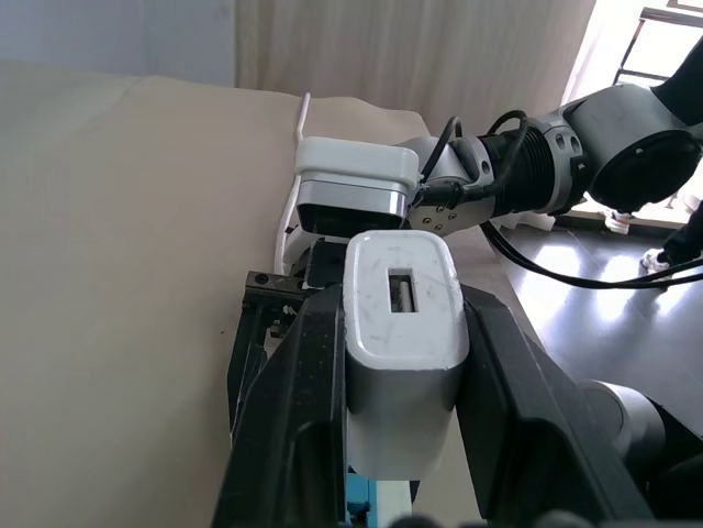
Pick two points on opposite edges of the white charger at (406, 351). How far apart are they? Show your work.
Actual span ~ 5.6 cm
Endpoints: (403, 230), (410, 479)
Span in the image = sqrt((410 - 403)**2 + (479 - 230)**2) = 249 px
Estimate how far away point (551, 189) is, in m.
0.283
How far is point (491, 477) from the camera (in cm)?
6.6
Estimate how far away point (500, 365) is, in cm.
6.6
